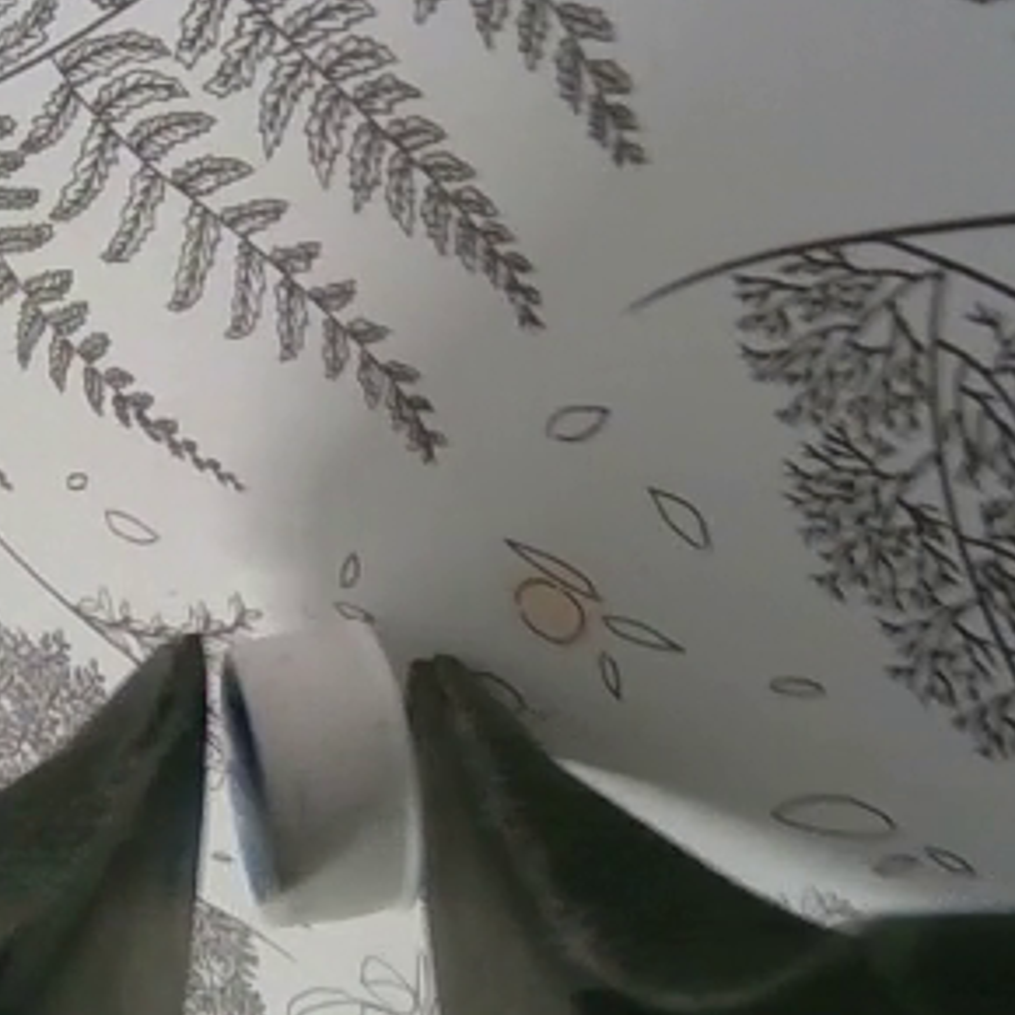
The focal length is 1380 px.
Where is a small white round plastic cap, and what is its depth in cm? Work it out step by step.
Location: (323, 754)
Opposite edges: (296, 632), (344, 918)
Size in the image = sqrt((344 - 296)^2 + (918 - 632)^2) = 290 px
True size ≈ 3.1 cm
Depth = focal length * true size / size in the image = 1380 * 3.1 / 290 = 14.8 cm
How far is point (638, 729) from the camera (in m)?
0.135
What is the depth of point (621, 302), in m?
0.114
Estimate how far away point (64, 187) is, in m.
0.149
